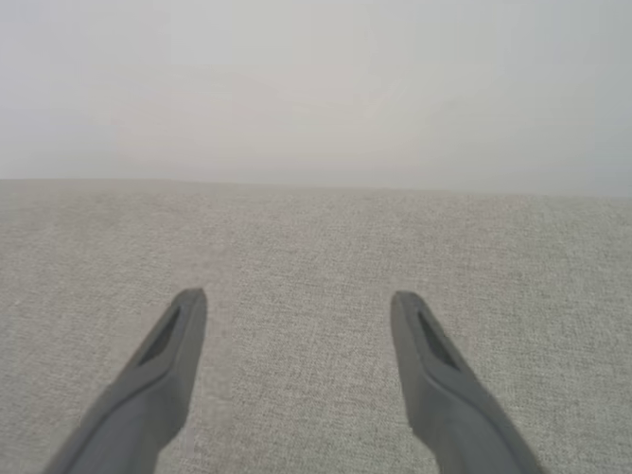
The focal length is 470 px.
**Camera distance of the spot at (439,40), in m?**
Approximately 0.423 meters

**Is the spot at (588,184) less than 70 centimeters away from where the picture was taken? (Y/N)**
Y

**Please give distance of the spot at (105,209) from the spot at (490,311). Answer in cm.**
Approximately 28.4 centimeters

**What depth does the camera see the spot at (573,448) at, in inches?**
Approximately 6.5 inches

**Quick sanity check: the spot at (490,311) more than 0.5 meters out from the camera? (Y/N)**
N

